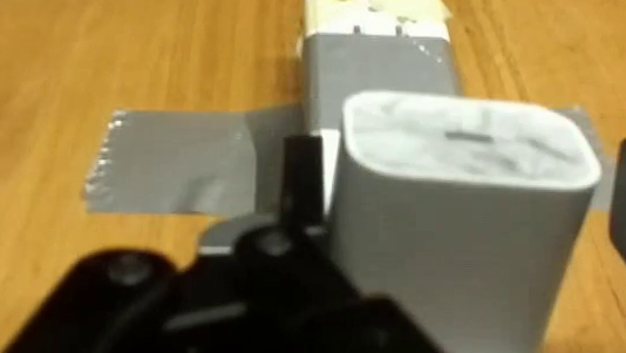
How far from the camera would you say pixel (40,181) is? Roughly is fine.
10 inches.
I'm trying to tell which is farther from the camera, pixel (118,47) or pixel (367,69).
Pixel (118,47).
I want to know how far pixel (107,43) is from the camera. Roughly is fine.
12 inches.
What distance separates pixel (122,232) from pixel (415,206)? Roughly is fine.
5 inches.
Of the two, pixel (122,232) and pixel (170,283), which is closest to the camera?
Pixel (170,283).
depth from camera for pixel (415,206)
Roughly is fine.
5 inches.
